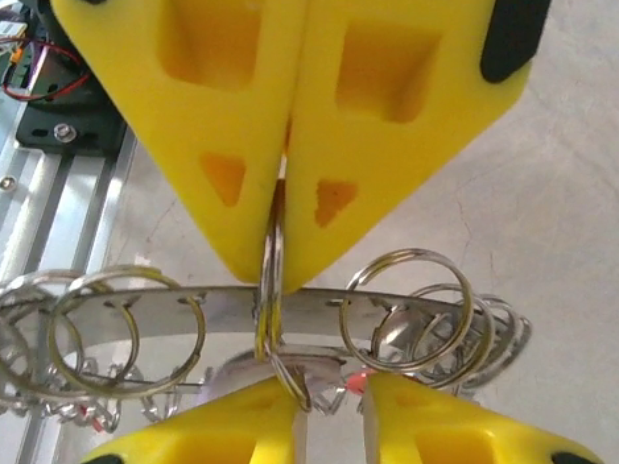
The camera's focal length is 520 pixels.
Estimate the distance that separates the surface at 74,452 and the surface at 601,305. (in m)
approximately 0.323m

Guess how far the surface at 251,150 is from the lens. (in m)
approximately 0.061m

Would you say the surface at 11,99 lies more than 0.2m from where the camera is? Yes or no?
yes

